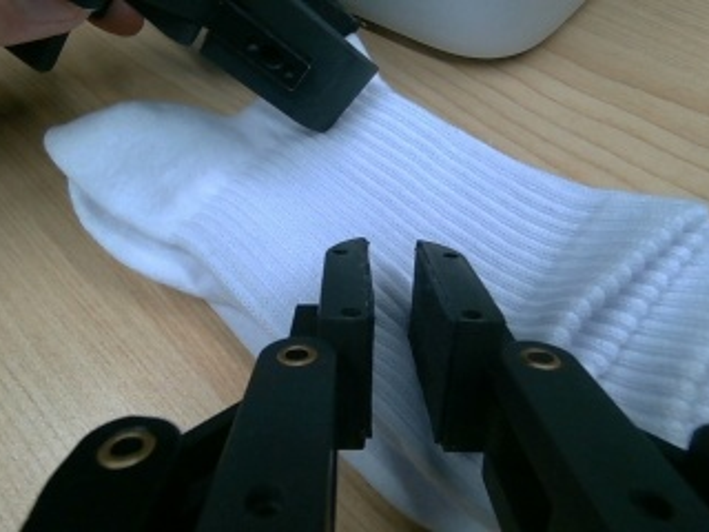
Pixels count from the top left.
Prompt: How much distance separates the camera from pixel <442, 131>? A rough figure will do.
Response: Estimated at 14 centimeters.

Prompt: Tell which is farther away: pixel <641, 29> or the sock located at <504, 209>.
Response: Pixel <641, 29> is deeper.

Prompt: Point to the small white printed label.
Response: I can't spot any small white printed label.

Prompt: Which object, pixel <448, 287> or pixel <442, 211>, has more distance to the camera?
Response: Pixel <442, 211>, it's more distant.

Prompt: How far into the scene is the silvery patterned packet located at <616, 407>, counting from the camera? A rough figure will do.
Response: I can't tell, because I don't see any silvery patterned packet.

